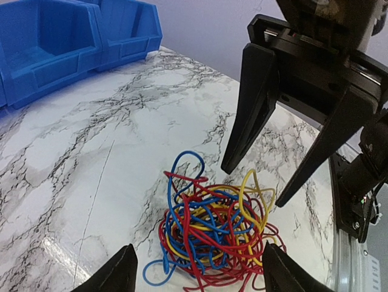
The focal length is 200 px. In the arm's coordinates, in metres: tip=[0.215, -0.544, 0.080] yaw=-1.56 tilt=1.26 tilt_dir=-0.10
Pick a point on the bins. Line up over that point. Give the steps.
Bins: pixel (61, 42)
Going straight down, the gripper lands at: (172, 278)
Offset right in the image ≈ -0.243 m
Offset up in the image ≈ 0.293 m
Image right, in the arm's axes = (cos(yaw), sin(yaw)) = (cos(-1.56), sin(-1.56)) = (0.011, -1.000)
Image up, in the arm's axes = (-sin(yaw), cos(yaw)) = (1.000, 0.011)
Move = offset right × image right + offset up × image up = -0.243 × (0.011, -1.000) + 0.293 × (1.000, 0.011) = (0.290, 0.246) m
Goal = tip + move = (0.215, -0.544) + (0.290, 0.246) = (0.505, -0.298) m
Distance to move = √(0.290² + 0.246²) = 0.380 m
Lined up already (within 0.02 m)? 0.380 ≥ 0.02, so no
